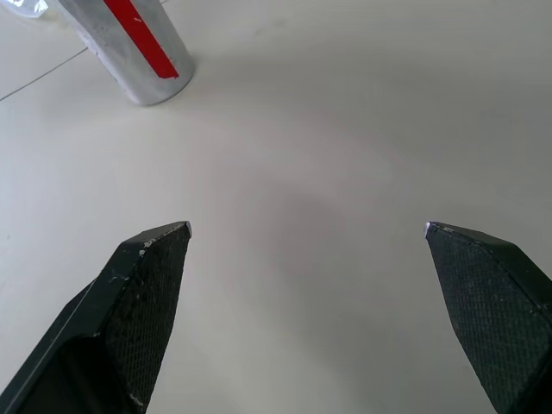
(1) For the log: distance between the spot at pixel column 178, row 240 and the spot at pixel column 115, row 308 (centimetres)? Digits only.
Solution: 3.7
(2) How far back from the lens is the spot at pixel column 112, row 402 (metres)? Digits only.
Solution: 0.061
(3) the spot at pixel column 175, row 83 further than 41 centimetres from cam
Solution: no
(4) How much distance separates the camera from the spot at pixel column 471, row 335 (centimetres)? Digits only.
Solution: 7.7
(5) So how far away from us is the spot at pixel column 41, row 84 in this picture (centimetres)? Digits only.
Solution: 30.8
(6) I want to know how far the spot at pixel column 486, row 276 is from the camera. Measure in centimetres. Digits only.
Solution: 7.2
